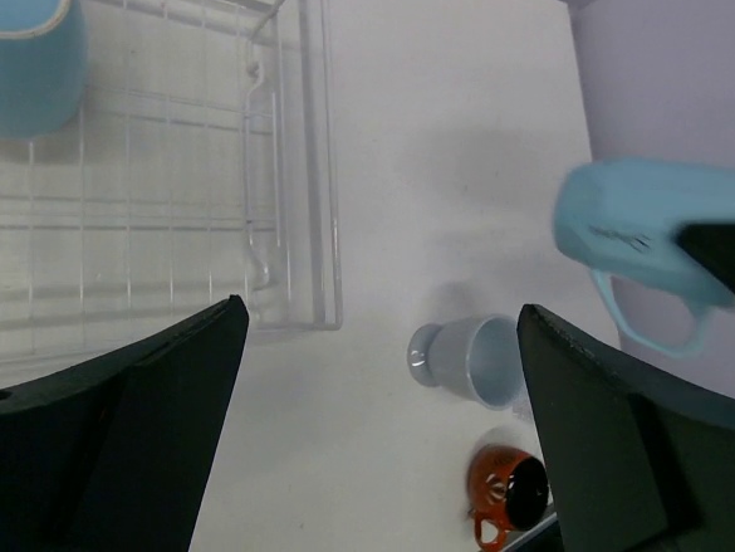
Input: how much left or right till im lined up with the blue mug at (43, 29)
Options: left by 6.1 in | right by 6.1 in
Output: left by 6.1 in
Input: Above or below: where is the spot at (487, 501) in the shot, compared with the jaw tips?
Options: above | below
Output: below
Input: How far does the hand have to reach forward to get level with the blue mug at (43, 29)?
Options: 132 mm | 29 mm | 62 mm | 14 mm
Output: 132 mm
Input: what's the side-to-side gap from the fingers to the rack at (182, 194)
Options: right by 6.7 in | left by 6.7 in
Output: left by 6.7 in
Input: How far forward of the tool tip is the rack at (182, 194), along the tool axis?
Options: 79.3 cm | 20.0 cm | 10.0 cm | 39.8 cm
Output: 20.0 cm
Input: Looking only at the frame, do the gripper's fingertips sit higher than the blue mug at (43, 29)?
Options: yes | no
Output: no
